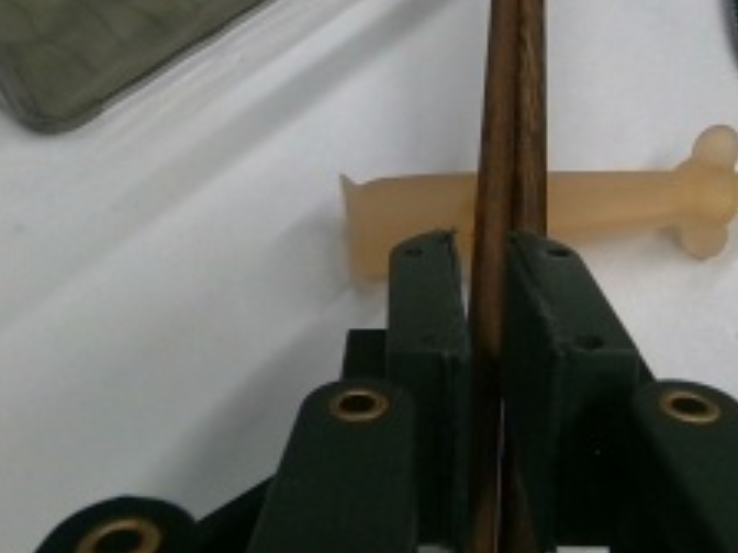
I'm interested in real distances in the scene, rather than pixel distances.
Between the point at (74, 311) and the point at (232, 14), the distance is 8.3cm.
The picture puts the point at (360, 446) at a depth of 6.5cm.
The estimated distance from the point at (64, 347) to the point at (360, 446) is 8.9cm.
Comparing the point at (74, 311) with the point at (232, 14), the object at greater depth is the point at (232, 14).
Seen from the camera, the point at (113, 162) lies at a depth of 15.6cm.
